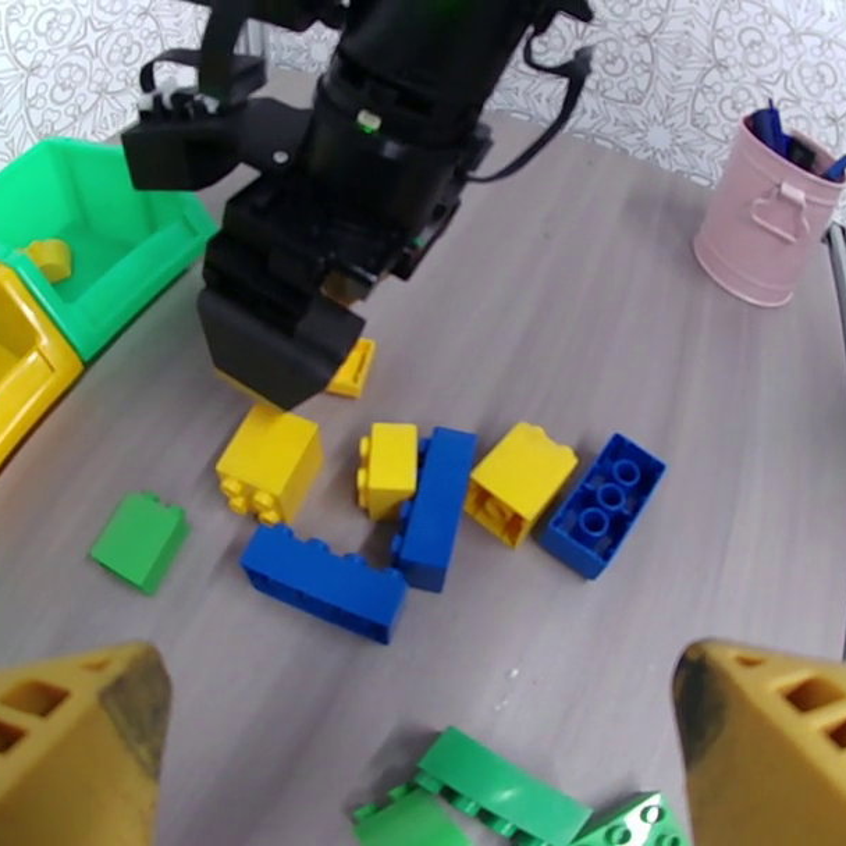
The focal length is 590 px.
(1) Suppose the pink cup was accidentally set down in the yellow brick near column 519, row 477's spot. To return it, should it go left or right in this view?
Solution: right
(2) To grab the blue brick near column 597, row 515 from the side while staying clear of the pink cup, approach from its right or left side, camera's view?
Solution: left
(3) Does a leftward nudge carry the blue brick near column 597, row 515 toward the centre or away from the centre of the image?
Solution: toward the centre
(4) After applying np.flipud to the image, which would appear higher, the pink cup or the yellow brick near column 519, row 477?
Solution: the yellow brick
